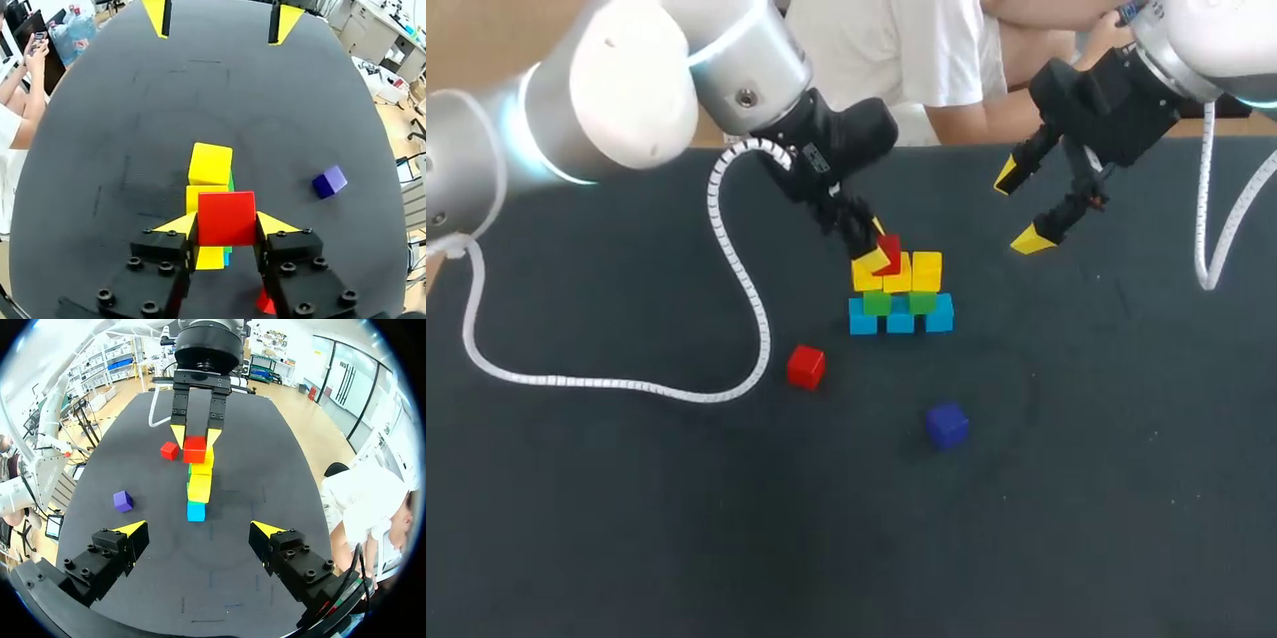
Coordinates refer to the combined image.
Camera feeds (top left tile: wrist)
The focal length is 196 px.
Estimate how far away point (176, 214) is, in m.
0.207
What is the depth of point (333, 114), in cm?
31.1
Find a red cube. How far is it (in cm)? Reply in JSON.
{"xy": [226, 213], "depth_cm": 10.1}
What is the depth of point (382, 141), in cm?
29.9
